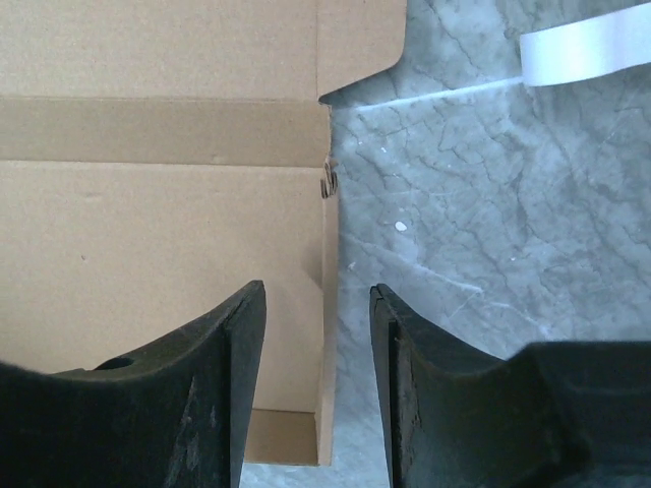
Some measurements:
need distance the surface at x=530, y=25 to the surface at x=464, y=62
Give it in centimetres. 2.3cm
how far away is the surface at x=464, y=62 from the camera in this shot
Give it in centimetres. 13.9cm
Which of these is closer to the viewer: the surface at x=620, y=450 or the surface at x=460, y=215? The surface at x=620, y=450
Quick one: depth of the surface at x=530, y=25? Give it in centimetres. 13.2cm
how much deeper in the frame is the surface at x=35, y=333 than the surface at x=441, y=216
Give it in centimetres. 4.7cm
